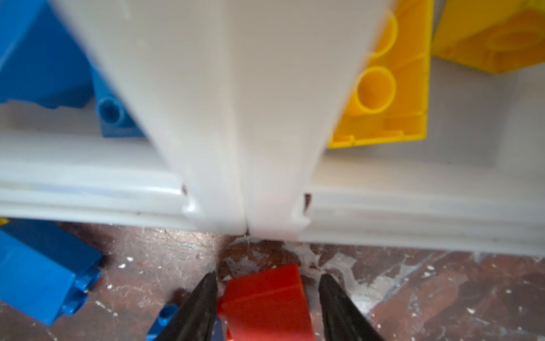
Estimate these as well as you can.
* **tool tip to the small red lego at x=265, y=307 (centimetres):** 1.1
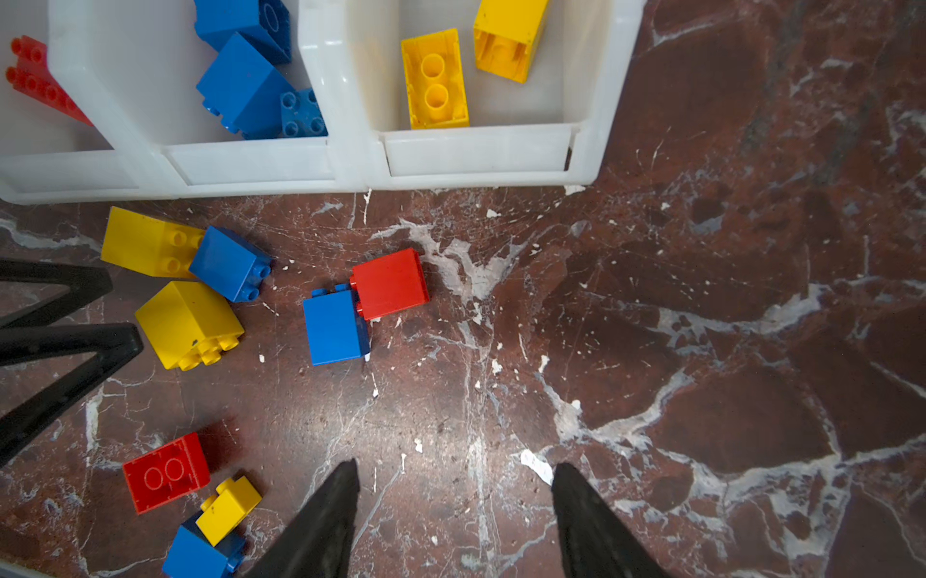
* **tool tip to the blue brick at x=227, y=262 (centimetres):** 19.1
